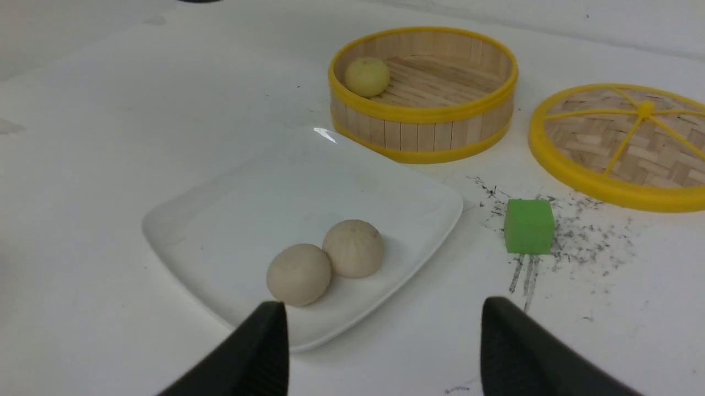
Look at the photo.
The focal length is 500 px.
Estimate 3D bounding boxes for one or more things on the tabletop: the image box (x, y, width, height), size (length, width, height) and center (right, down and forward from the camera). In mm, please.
- green block: [504, 199, 52, 56], [39, 31, 33], [152, 28, 434] mm

